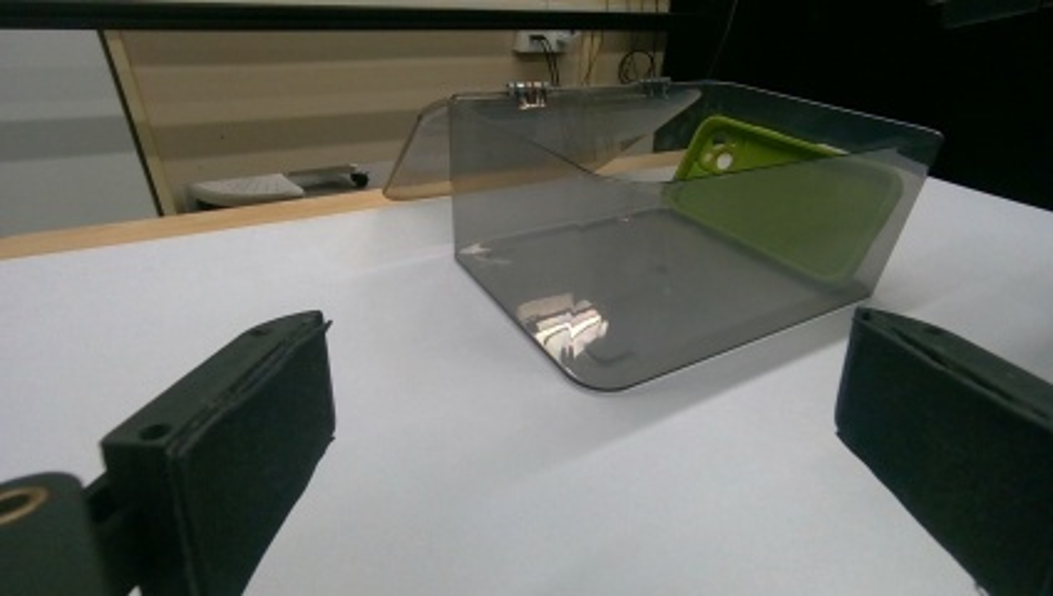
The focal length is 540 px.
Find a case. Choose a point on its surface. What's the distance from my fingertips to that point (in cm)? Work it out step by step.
Where the fingertips would meet: pixel (573, 334), depth ~ 11.4 cm
Case: pixel (681, 212), depth ~ 20.5 cm
Ahead = object depth - fingertip depth = 20.5 - 11.4 = 9.1 cm
Right of the fingertips ~ 4.9 cm
Down from the fingertips ~ -4.0 cm
Total distance = sqrt(ahead**2 + right**2 + down**2) = sqrt(9.1**2 + 4.9**2 + (-4.0)**2) = 11.1 cm
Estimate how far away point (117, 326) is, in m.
0.267
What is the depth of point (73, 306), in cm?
27.9
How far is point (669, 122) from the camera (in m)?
0.406
